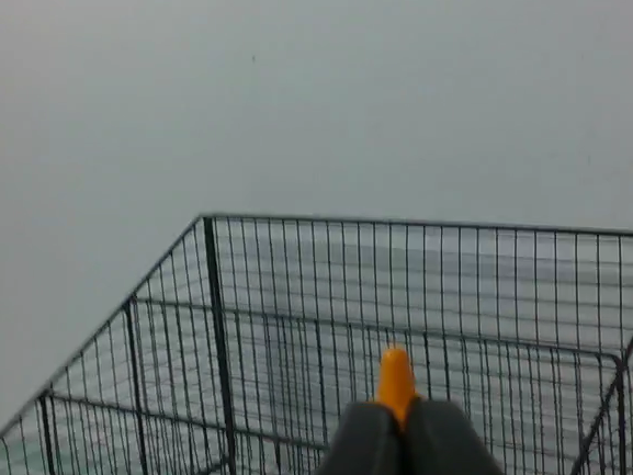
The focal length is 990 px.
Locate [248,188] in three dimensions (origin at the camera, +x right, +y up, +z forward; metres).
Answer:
(-0.048, 0.035, 0.706)

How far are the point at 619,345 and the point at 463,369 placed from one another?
101 millimetres

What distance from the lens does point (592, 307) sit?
0.586 metres

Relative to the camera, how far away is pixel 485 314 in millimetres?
625

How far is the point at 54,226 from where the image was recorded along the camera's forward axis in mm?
828

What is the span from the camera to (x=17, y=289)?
872 mm

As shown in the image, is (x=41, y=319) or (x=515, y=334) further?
(x=41, y=319)

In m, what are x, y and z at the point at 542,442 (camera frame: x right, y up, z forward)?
(0.141, -0.128, 0.619)

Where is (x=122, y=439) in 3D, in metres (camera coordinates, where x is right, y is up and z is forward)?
(-0.154, -0.160, 0.802)

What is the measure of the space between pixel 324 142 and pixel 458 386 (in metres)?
0.183

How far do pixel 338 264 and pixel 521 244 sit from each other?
5.32 inches

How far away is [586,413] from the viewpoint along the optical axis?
599 millimetres

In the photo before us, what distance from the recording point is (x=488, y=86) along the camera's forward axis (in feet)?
1.926

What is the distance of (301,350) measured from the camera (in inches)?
27.95

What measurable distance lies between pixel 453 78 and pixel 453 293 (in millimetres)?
137

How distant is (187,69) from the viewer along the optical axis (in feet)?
2.333

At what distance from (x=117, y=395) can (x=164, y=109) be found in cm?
24.5

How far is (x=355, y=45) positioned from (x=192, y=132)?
0.155m

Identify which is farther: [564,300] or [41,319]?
[41,319]

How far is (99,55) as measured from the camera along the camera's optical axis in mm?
754
